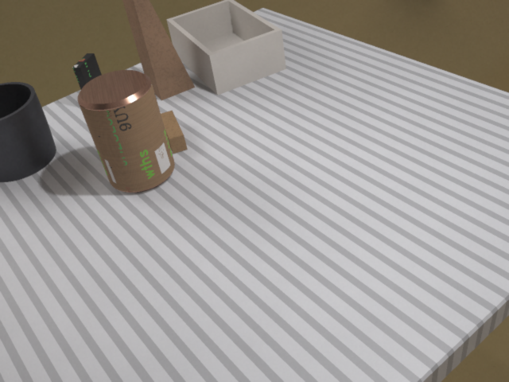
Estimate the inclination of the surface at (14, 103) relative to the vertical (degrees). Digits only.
2

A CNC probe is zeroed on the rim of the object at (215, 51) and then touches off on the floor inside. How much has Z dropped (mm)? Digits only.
50

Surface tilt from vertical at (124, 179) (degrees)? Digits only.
0

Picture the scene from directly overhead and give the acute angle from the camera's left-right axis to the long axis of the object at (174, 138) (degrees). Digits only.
71

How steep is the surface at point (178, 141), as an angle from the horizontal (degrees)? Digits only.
89

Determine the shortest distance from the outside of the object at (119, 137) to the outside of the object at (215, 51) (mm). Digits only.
134

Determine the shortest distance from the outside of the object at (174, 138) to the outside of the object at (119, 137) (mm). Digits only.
6

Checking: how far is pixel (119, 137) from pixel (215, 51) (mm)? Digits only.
217

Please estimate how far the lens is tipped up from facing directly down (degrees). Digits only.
51

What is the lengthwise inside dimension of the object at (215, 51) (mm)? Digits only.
141

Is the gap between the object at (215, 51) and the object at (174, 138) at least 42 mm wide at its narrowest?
Yes

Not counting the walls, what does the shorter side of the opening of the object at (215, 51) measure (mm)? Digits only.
91

